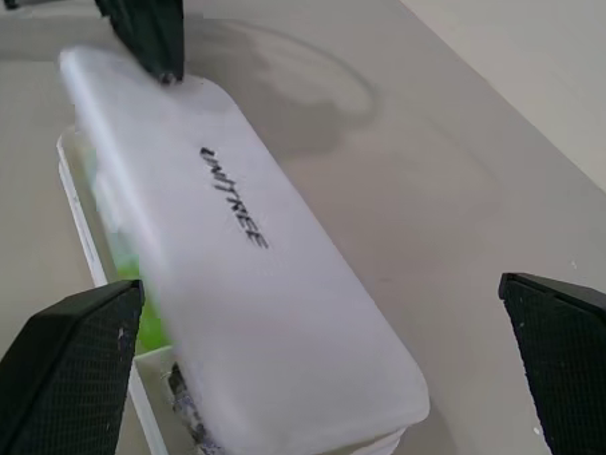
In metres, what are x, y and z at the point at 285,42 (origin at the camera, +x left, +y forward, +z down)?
(0.013, 0.383, -0.132)

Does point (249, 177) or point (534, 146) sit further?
point (534, 146)

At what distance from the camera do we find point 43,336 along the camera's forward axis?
0.224ft

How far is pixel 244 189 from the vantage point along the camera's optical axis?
0.216 metres

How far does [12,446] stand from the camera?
54 millimetres

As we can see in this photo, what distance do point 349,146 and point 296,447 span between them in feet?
0.665

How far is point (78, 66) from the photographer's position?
0.245 metres

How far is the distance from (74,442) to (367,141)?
273mm

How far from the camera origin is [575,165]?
340 mm

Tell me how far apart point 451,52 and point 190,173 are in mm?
282

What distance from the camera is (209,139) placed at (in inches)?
9.22

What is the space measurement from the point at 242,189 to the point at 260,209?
0.041 feet

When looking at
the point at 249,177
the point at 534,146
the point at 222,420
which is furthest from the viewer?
the point at 534,146

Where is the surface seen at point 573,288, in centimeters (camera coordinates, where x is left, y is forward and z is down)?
(-4.4, 8.7, 1.0)

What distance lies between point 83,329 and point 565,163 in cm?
33.5

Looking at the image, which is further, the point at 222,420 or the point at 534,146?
the point at 534,146

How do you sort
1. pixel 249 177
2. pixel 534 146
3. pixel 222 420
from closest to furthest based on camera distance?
pixel 222 420 < pixel 249 177 < pixel 534 146

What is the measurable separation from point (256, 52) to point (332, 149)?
0.106m

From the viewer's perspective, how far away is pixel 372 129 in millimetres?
329

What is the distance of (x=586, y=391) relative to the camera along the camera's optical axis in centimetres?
7.5

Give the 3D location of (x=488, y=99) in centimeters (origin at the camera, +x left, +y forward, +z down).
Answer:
(-13.0, 37.8, -8.9)

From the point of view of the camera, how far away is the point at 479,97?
0.379 meters
